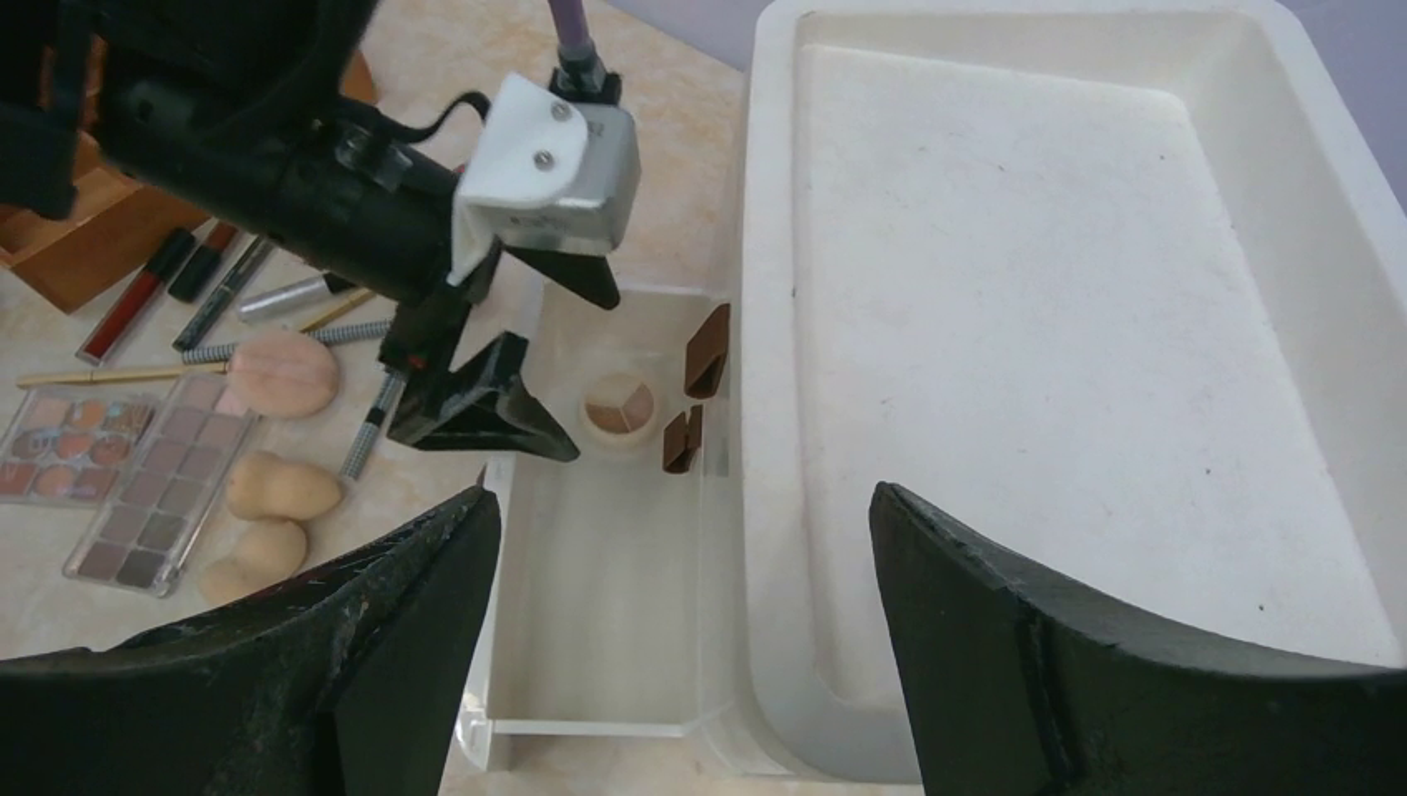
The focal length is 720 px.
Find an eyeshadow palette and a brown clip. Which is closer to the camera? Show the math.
Eyeshadow palette: at (130, 556), depth ≈ 38.6 cm
Brown clip: at (686, 427), depth ≈ 31.9 cm
Depths: 31.9 < 38.6
Closer to the camera: brown clip
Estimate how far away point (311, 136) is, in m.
0.239
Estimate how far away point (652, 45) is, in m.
0.629
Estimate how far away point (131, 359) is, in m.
0.442
